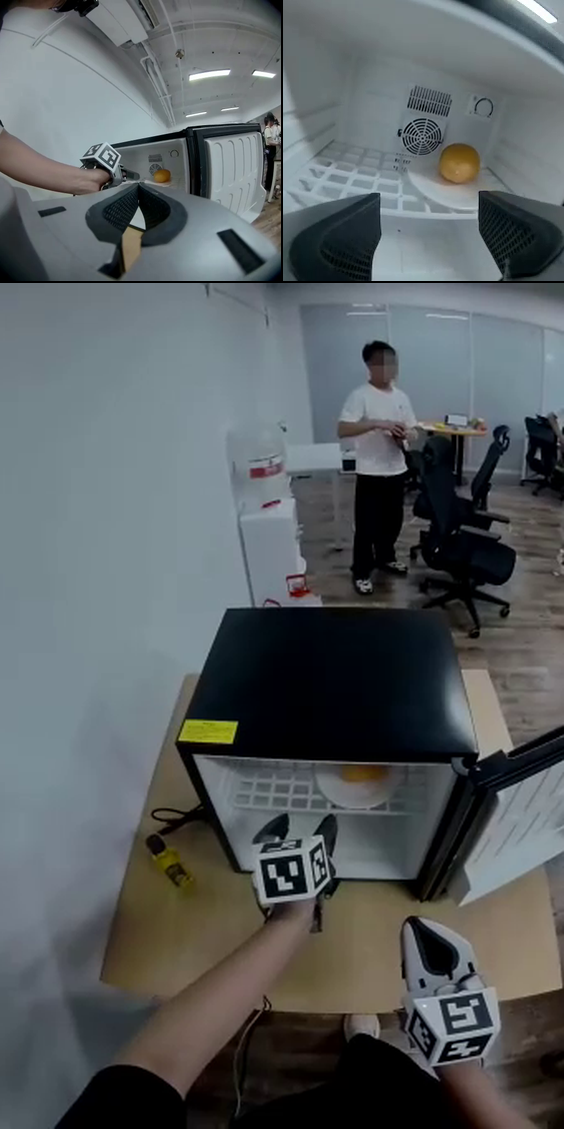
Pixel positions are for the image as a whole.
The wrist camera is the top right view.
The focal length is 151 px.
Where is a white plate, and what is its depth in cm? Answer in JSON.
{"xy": [437, 192], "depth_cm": 20.8}
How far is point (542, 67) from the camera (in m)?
0.111
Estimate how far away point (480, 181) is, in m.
0.271
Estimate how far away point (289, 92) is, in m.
0.113
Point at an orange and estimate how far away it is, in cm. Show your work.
Pixel: (458, 164)
Endpoints: (439, 164), (480, 164)
Span in the image = 480 - 439 = 41 px
Actual span ≈ 6.4 cm
Distance = focal length * actual span / span in the image = 151 * 6.4 / 41 = 23.6 cm
